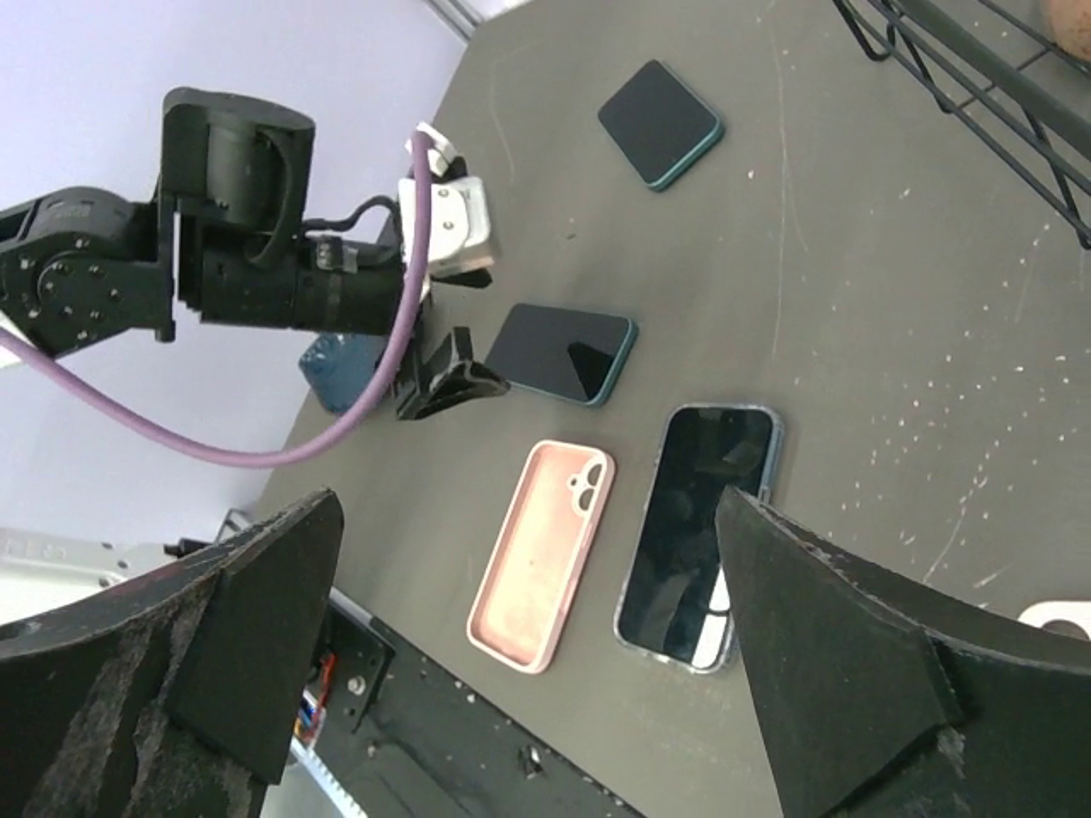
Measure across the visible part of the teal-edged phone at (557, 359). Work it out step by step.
Physical span ≈ 7.3 cm
Opposite edges: (548, 394), (572, 308)
Span in pixels = √((572 - 548)² + (394 - 308)²) = 89 px
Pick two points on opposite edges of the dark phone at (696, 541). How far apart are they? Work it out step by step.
Physical span ≈ 15.0 cm
Opposite edges: (665, 659), (734, 404)
Span in pixels = √((734 - 665)² + (659 - 404)²) = 264 px
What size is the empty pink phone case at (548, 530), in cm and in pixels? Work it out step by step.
Physical span ≈ 15.6 cm
Opposite edges: (501, 661), (580, 445)
Span in pixels = √((580 - 501)² + (661 - 445)²) = 230 px
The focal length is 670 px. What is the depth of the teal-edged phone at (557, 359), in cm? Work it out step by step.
Depth = focal length × physical span / span in pixels = 670 × 7.3 / 89 = 55.0 cm
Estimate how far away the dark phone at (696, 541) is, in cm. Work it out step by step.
Depth = focal length × physical span / span in pixels = 670 × 15.0 / 264 = 38.1 cm
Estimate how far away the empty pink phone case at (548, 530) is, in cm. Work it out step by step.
Depth = focal length × physical span / span in pixels = 670 × 15.6 / 230 = 45.4 cm
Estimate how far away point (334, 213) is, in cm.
84.4
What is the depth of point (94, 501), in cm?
72.6
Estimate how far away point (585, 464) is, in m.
0.465
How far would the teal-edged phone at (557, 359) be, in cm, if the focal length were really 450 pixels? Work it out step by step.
Depth = focal length × physical span / span in pixels = 450 × 7.3 / 89 = 36.9 cm
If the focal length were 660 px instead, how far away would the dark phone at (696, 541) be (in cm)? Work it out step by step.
Depth = focal length × physical span / span in pixels = 660 × 15.0 / 264 = 37.5 cm
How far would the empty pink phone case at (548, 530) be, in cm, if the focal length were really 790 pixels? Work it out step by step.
Depth = focal length × physical span / span in pixels = 790 × 15.6 / 230 = 53.6 cm
